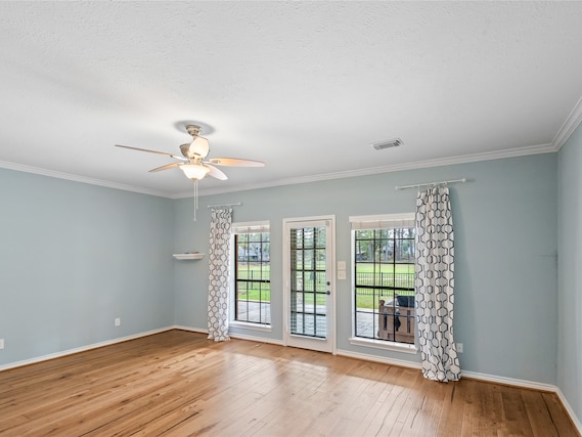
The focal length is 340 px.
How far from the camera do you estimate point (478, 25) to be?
5.62ft

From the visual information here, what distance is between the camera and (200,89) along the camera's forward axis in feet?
8.04

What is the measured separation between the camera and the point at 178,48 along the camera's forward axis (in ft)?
6.44

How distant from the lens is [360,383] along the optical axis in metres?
3.91

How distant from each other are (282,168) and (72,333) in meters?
4.02

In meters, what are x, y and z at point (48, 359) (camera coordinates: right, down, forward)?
(-3.41, 1.99, 4.93)

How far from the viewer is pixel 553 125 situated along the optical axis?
10.1 feet

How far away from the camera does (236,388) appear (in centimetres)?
383

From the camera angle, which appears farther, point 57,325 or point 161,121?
point 57,325

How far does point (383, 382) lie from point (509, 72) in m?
3.39

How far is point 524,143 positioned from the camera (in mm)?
3616

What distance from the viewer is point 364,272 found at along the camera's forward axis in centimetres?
489

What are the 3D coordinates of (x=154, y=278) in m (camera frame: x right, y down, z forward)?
(-2.57, 1.14, 6.55)

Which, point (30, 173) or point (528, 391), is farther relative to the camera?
point (30, 173)

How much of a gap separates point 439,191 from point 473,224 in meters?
0.56

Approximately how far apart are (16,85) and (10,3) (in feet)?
3.32

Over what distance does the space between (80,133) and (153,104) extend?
123cm

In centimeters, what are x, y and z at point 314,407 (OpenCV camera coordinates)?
(24, 186, 333)

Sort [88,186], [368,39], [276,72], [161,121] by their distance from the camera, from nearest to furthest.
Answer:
[368,39] → [276,72] → [161,121] → [88,186]

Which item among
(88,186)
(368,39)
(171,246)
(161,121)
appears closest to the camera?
(368,39)

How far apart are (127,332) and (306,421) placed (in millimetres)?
4176

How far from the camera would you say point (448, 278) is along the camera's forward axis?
4.05 metres

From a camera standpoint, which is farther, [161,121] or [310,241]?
[310,241]
